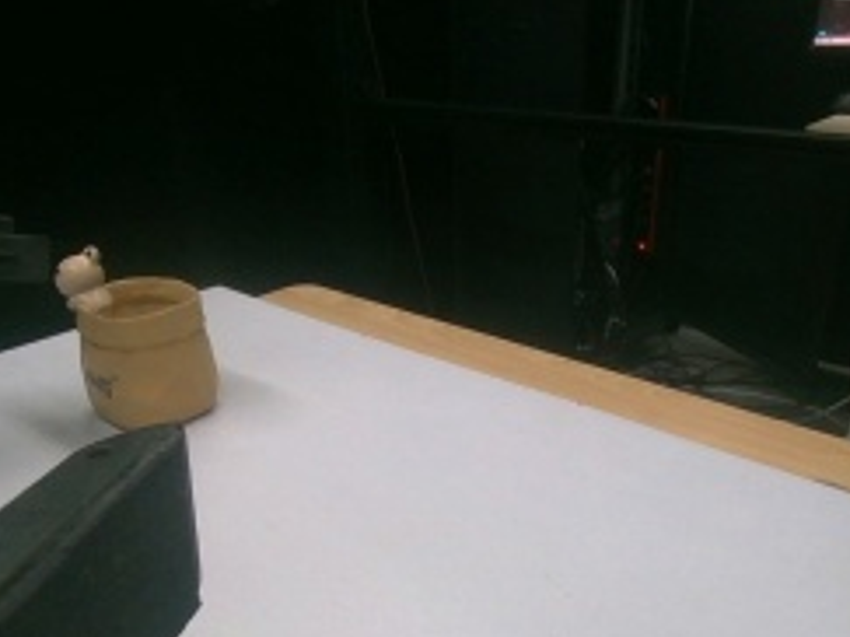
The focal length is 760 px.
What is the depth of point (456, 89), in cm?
145.6
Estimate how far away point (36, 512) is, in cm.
7.3
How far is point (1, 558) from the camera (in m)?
0.065
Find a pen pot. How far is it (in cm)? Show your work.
Position in the image: (145, 344)
Opposite edges: (81, 360), (209, 343)
Size in the image = √((209 − 81)² + (360 − 343)²) = 129 px
True size ≈ 7.5 cm
Distance = focal length × true size ÷ size in the image = 760 × 7.5 ÷ 129 = 44.2 cm
